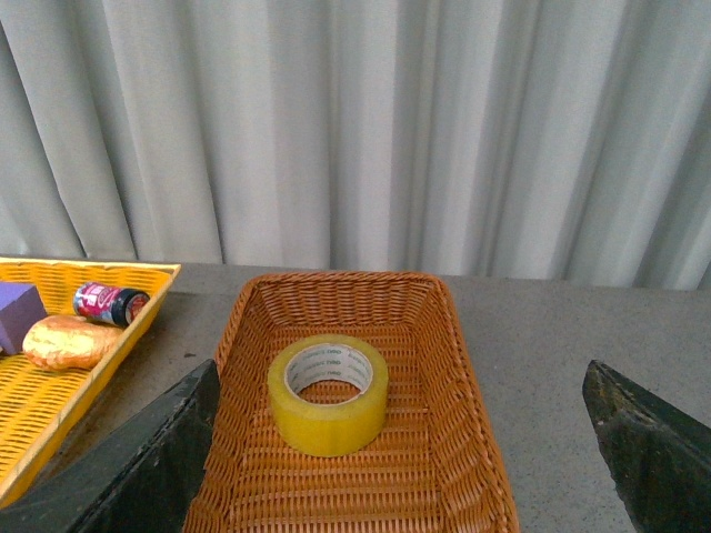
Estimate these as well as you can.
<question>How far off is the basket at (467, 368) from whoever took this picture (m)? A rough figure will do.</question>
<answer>Along the camera's viewing axis, the basket at (467, 368) is 0.40 metres out.</answer>
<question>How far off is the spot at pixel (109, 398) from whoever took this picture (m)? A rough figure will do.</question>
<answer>Along the camera's viewing axis, the spot at pixel (109, 398) is 0.46 metres out.</answer>
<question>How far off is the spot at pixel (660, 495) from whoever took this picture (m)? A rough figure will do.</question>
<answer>Along the camera's viewing axis, the spot at pixel (660, 495) is 0.08 metres out.</answer>
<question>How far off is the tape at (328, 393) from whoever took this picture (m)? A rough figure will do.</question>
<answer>Along the camera's viewing axis, the tape at (328, 393) is 0.46 metres out.</answer>
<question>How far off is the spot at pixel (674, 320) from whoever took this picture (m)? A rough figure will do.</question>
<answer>Along the camera's viewing axis, the spot at pixel (674, 320) is 0.59 metres out.</answer>
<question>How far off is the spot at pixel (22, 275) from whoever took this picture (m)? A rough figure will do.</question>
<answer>Along the camera's viewing axis, the spot at pixel (22, 275) is 0.58 metres out.</answer>
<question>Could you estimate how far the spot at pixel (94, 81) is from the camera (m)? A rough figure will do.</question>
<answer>In camera coordinates, the spot at pixel (94, 81) has a depth of 0.58 metres.</answer>
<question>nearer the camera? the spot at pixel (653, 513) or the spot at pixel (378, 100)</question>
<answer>Comparing the spot at pixel (653, 513) with the spot at pixel (378, 100), the nearer to the camera is the spot at pixel (653, 513).</answer>
